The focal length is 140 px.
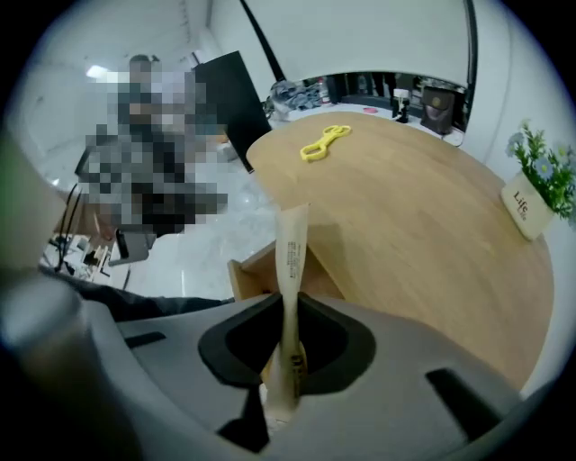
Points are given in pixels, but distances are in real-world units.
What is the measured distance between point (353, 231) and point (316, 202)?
0.257 feet

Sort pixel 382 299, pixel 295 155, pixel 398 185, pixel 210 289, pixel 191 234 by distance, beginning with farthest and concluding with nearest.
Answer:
pixel 191 234 → pixel 210 289 → pixel 295 155 → pixel 398 185 → pixel 382 299

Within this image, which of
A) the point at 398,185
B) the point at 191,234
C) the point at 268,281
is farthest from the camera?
the point at 191,234

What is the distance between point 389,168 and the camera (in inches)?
8.43

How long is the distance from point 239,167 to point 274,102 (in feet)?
2.723

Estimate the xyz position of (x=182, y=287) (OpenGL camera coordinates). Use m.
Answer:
(-0.783, -0.445, -0.792)

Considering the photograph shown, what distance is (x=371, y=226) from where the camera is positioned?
0.546 feet

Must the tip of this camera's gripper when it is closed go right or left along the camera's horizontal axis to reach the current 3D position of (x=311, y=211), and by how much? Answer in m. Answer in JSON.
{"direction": "right", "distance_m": 0.042}

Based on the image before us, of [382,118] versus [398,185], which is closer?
[398,185]

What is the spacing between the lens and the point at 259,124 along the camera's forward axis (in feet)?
3.482

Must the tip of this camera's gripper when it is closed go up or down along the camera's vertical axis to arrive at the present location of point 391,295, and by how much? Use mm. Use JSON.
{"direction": "down", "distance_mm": 21}

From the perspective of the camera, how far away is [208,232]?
101.4cm

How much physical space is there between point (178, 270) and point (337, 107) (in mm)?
1734

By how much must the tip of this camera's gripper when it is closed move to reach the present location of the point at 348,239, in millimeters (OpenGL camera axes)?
(83, 36, -60)

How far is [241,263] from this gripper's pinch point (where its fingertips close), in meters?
0.189

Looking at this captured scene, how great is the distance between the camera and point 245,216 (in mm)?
975

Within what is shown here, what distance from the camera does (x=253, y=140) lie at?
1133 millimetres

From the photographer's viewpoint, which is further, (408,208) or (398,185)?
(398,185)

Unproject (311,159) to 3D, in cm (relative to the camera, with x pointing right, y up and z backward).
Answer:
(5.1, 15.3, -29.2)

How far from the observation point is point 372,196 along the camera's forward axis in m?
0.192

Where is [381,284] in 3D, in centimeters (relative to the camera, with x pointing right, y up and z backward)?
(10.0, -6.4, -12.6)

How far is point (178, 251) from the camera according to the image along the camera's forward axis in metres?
1.012

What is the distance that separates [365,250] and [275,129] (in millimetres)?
632

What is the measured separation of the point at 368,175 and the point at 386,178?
33 mm

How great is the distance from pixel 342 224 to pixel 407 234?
0.290 ft

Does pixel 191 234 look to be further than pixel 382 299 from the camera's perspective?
Yes

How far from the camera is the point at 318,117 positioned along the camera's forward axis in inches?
19.35
